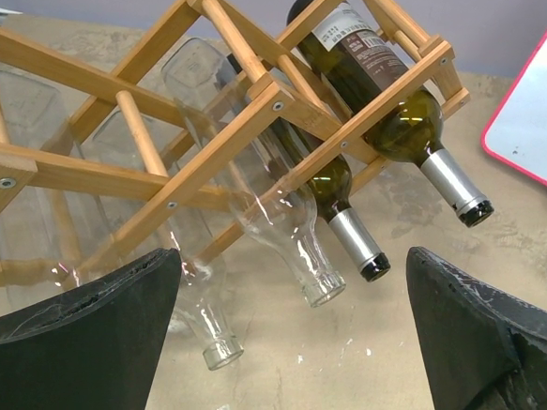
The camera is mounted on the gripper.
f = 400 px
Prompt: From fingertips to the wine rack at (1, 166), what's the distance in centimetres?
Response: 14.7 cm

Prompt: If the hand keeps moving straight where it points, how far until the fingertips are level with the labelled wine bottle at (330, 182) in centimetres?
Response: 18.9 cm

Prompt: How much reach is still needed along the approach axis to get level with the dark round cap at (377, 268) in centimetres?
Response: 11.3 cm

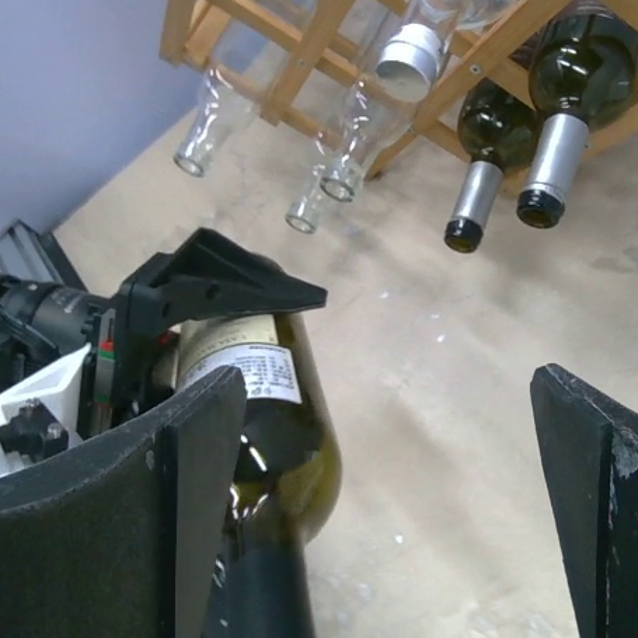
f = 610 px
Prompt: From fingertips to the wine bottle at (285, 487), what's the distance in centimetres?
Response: 10.9 cm

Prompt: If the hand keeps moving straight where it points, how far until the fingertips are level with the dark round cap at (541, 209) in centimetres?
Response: 19.1 cm

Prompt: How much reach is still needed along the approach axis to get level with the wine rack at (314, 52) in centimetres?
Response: 37.5 cm

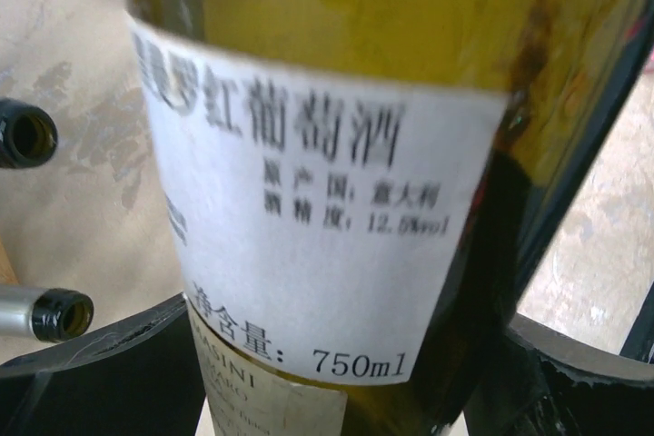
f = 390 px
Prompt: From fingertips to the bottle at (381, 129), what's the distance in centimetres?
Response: 11.2 cm

